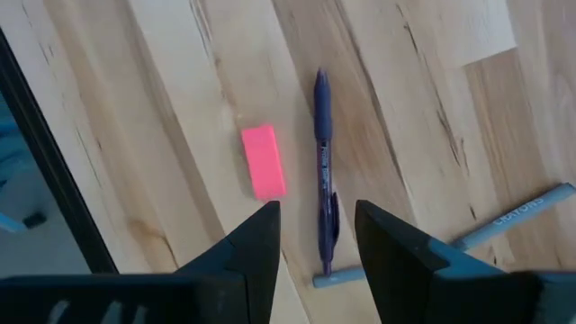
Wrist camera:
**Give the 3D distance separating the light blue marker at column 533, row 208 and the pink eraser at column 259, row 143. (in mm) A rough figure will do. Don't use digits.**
one hundred eighty-six millimetres

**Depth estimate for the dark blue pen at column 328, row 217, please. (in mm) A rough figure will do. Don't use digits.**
two hundred millimetres

